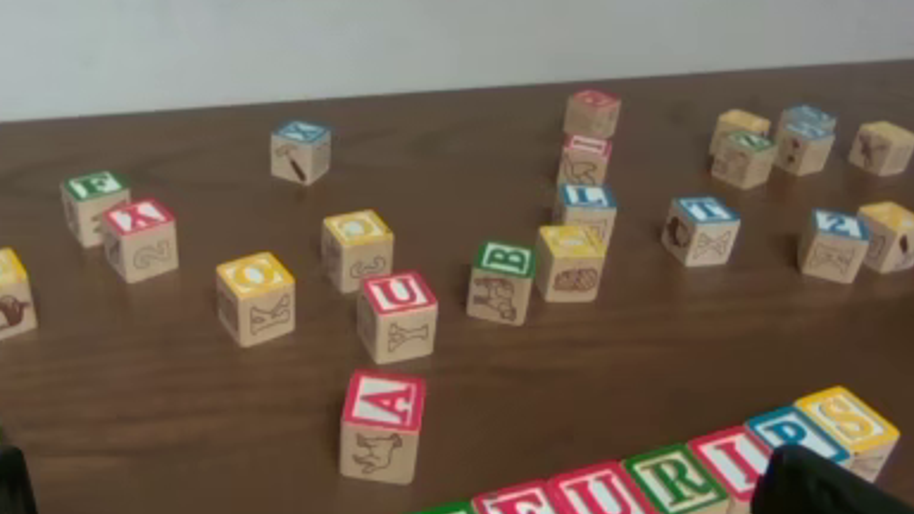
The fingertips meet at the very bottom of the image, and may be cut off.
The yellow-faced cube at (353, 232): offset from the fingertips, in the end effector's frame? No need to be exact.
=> 2 cm to the left, 11 cm down, 29 cm forward
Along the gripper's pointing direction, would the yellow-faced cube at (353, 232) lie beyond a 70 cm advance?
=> no
